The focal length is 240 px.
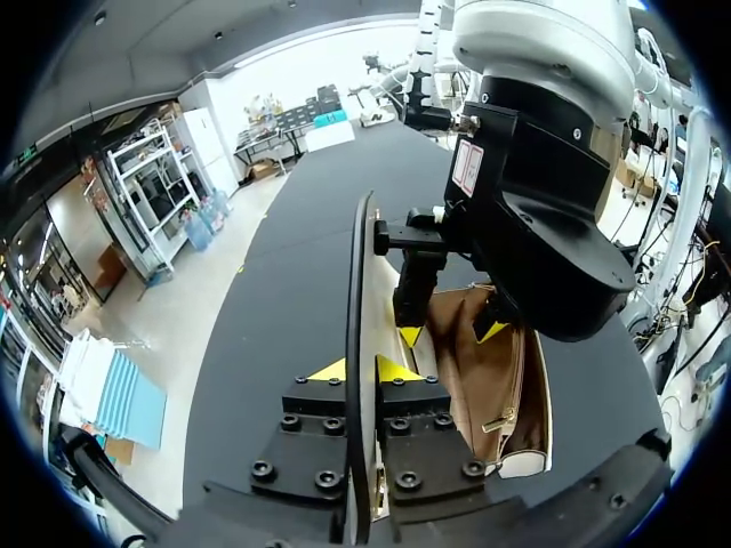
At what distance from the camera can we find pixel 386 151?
99.4 centimetres

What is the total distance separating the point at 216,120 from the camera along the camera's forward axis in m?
3.538

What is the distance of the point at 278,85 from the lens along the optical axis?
3819mm

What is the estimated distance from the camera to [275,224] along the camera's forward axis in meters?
0.677

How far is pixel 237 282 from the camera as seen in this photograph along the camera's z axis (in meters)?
0.501

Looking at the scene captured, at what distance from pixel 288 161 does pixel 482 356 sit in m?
5.207

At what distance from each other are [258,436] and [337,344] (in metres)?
0.176

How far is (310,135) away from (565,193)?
1.666 m

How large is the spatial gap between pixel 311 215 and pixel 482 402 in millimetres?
609

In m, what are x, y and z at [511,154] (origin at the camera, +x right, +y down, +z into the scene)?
(0.065, -0.052, 0.084)

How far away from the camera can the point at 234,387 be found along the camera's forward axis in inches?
11.87

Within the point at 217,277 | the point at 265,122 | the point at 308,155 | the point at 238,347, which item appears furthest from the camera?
the point at 265,122

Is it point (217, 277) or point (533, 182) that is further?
point (217, 277)

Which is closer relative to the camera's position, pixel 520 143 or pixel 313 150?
pixel 520 143

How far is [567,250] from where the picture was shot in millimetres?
68

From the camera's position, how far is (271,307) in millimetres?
415

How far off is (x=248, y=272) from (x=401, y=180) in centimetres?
50.5

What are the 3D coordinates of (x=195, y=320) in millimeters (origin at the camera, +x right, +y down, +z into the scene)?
(-1424, 404, 1646)

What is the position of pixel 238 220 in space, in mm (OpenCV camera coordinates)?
(-1760, -713, 2978)

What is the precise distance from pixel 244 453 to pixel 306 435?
27.5 cm

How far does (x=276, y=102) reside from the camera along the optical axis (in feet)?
13.350

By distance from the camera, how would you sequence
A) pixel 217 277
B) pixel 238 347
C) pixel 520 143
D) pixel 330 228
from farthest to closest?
pixel 217 277, pixel 330 228, pixel 238 347, pixel 520 143

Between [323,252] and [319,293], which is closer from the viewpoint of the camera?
[319,293]
